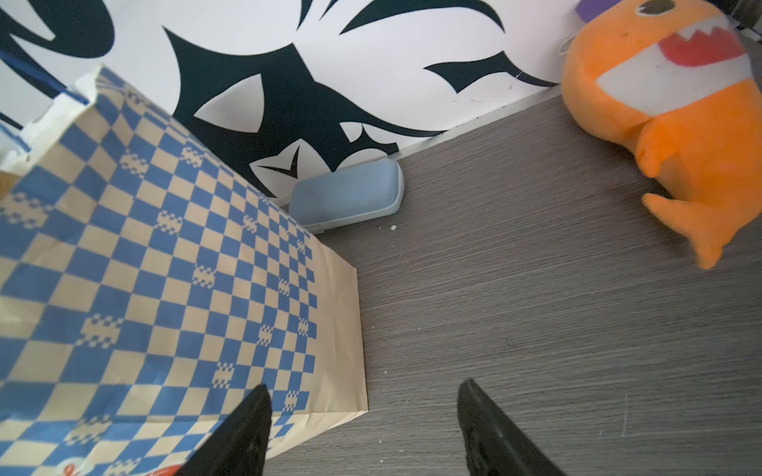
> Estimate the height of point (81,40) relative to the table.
Its height is 281 millimeters.
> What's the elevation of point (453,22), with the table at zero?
It's 110 millimeters up.
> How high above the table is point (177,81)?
Its height is 206 millimeters.
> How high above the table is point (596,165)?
It's 0 millimeters up.
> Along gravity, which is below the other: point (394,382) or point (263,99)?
Point (394,382) is lower.
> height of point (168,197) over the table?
It's 226 millimeters up.
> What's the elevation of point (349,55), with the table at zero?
Its height is 134 millimeters.
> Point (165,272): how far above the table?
It's 216 millimeters up.
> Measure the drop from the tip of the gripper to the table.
The drop is 192 millimeters.
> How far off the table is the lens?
The camera is at 290 millimeters.
